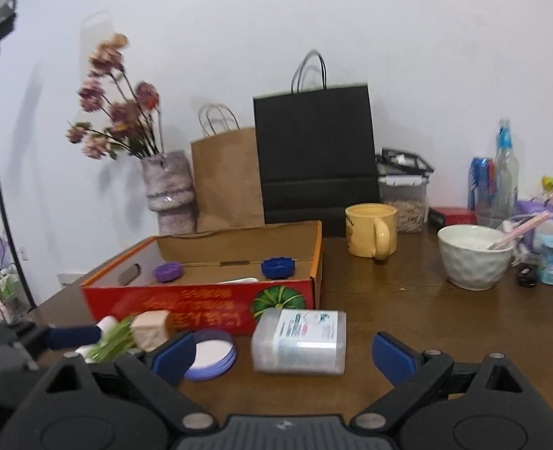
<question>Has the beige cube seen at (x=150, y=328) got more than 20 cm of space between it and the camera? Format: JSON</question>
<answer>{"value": true}</answer>
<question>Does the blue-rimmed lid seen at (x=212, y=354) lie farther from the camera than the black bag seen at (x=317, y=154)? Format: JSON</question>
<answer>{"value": false}</answer>
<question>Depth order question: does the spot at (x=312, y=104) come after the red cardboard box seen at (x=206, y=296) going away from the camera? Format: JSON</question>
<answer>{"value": true}</answer>
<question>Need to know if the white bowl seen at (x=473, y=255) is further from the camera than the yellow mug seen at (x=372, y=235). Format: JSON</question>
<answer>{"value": false}</answer>
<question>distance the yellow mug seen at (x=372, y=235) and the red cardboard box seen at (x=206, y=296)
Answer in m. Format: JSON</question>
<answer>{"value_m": 0.294}</answer>
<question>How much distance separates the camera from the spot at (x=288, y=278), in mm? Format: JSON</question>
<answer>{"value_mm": 444}</answer>
